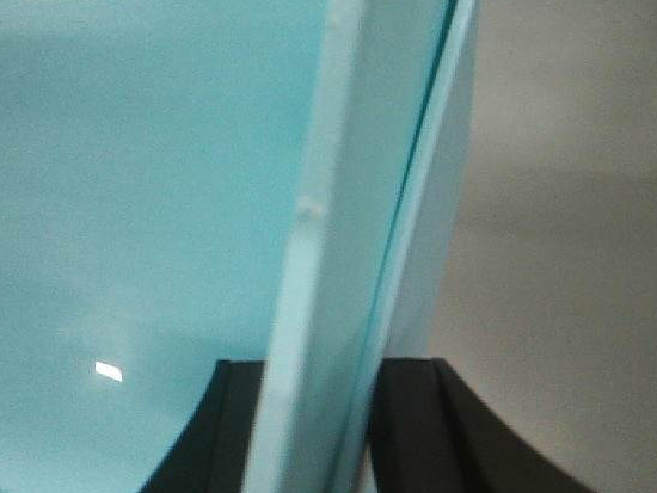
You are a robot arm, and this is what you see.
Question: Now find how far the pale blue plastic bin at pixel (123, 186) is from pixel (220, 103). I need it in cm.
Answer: About 4.5 cm apart.

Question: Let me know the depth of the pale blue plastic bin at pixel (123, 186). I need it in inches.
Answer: Estimated at 8.0 in.

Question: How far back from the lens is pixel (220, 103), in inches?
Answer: 7.6 in from the camera.

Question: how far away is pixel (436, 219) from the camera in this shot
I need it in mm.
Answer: Estimated at 163 mm.

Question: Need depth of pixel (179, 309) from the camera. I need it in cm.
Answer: 19.2 cm or so.

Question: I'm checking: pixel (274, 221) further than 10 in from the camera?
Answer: nope

